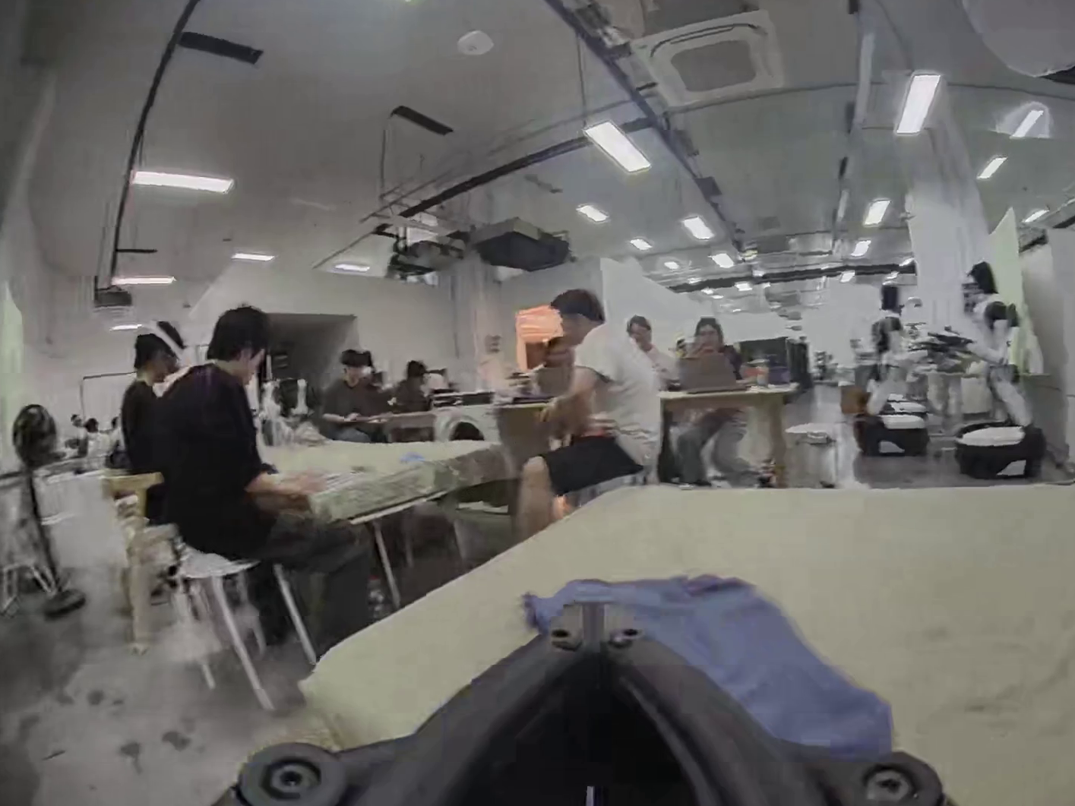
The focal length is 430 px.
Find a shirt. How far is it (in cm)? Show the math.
Location: (624, 399)
Edges: (601, 325), (648, 462)
Size in the image = sqrt((648 - 601)^2 + (462 - 325)^2) = 145 px
True size: about 61.0 cm
Distance from the camera = focal length * true size / size in the image = 430 * 61.0 / 145 = 180.9 cm
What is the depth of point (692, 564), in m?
0.84
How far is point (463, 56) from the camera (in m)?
3.92
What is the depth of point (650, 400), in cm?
181.8
